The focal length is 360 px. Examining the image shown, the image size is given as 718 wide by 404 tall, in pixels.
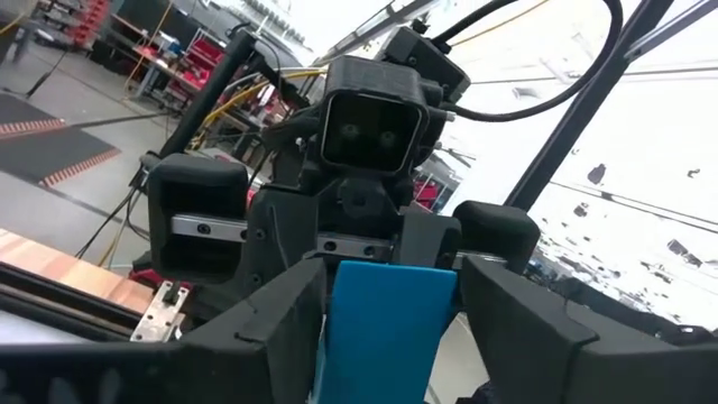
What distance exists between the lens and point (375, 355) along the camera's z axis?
0.304 feet

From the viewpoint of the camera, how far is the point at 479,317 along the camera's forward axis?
0.090 meters

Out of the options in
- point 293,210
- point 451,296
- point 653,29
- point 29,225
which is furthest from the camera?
point 29,225

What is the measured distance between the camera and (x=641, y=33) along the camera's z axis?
53.2cm

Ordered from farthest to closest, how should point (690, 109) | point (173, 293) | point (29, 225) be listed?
point (690, 109), point (29, 225), point (173, 293)

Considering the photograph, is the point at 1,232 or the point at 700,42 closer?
the point at 1,232

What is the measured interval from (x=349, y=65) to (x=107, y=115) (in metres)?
4.775

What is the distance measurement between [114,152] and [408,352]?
394.9 cm

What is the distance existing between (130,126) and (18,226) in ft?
8.810

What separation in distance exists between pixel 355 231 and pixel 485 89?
4489 millimetres

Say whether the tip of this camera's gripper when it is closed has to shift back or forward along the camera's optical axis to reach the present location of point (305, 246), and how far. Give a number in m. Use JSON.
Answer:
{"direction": "forward", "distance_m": 0.047}

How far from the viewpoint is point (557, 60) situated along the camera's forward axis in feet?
9.952

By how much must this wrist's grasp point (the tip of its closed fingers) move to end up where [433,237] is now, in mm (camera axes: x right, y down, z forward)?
(21, -5, 48)

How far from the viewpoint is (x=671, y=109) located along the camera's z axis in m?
2.507

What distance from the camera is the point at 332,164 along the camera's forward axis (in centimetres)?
17.3

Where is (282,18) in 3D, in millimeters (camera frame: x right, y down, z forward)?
(-1045, -2437, 4713)

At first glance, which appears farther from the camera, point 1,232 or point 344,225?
point 1,232

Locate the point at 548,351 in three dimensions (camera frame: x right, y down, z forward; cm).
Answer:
(3.3, 2.6, 6.4)

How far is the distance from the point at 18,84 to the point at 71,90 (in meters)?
0.750

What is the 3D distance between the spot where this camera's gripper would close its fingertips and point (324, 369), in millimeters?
35

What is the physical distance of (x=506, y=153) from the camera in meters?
3.821

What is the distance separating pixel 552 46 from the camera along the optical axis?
9.953ft

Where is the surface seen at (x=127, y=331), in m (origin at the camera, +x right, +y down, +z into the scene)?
(-0.359, 0.193, 0.549)

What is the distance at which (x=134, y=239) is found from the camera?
2.196 metres

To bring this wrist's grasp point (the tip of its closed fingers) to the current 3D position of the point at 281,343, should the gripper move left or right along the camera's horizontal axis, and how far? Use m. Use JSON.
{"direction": "left", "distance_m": 0.024}

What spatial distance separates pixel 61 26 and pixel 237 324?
19.878 ft

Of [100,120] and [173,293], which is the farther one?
[100,120]
